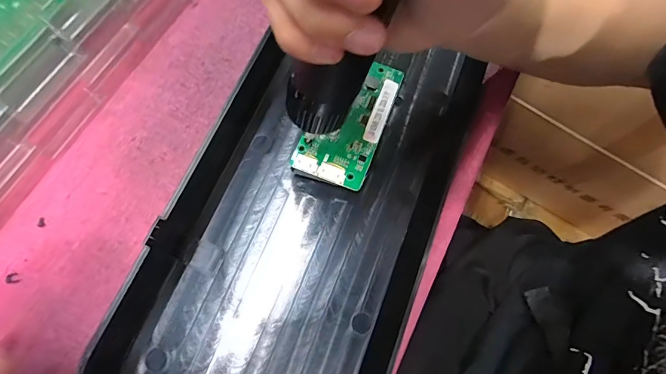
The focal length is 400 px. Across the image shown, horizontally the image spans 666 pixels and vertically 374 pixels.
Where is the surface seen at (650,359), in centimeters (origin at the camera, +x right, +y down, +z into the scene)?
(21.4, 11.6, 26.4)

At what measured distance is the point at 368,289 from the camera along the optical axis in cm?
24.0

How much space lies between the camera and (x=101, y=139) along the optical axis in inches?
10.44

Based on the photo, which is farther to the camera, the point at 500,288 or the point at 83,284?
the point at 500,288

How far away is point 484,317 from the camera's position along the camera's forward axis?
16.07 inches

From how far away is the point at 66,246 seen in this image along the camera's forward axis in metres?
0.245

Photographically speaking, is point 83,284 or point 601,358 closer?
point 83,284

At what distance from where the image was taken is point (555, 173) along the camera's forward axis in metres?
0.704

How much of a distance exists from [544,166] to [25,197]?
28.73 inches

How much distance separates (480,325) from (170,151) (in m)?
0.337

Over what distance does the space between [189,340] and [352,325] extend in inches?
3.62

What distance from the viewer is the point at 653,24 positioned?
24.8 cm

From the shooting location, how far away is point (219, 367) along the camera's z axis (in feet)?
0.738

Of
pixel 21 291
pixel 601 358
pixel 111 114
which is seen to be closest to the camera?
pixel 21 291

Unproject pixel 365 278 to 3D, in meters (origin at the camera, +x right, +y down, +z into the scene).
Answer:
(0.020, 0.055, 0.242)

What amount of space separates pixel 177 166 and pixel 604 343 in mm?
362

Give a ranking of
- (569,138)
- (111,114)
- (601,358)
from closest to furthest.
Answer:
(111,114)
(601,358)
(569,138)

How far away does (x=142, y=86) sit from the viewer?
28.1cm

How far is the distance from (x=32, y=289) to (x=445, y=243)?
24.5 centimetres

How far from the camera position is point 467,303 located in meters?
0.415

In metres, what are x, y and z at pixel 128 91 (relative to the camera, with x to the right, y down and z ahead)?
(-0.140, -0.066, 0.280)

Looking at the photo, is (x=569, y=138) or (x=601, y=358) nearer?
(x=601, y=358)

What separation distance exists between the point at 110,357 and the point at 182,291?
48mm
